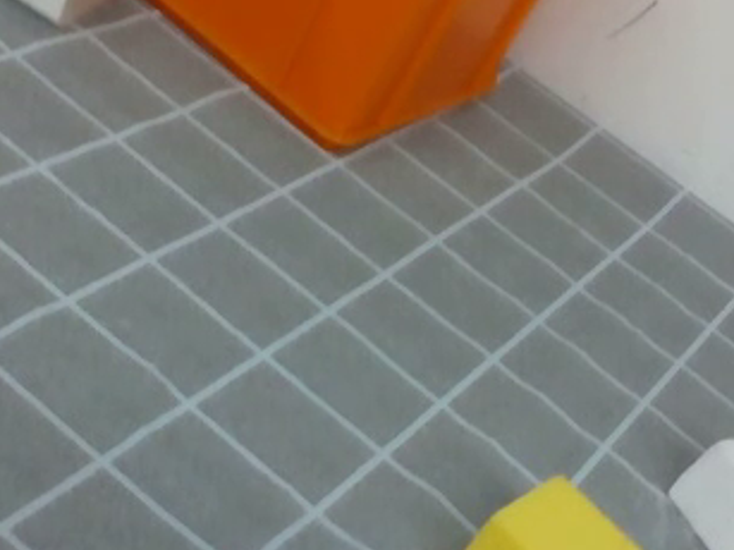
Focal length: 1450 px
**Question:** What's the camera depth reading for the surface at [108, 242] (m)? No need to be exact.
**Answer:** 0.45 m

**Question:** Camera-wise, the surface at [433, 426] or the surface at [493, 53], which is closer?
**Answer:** the surface at [433, 426]

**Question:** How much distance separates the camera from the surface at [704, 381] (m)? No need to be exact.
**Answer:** 0.55 m

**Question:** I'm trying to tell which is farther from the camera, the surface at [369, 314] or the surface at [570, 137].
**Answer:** the surface at [570, 137]

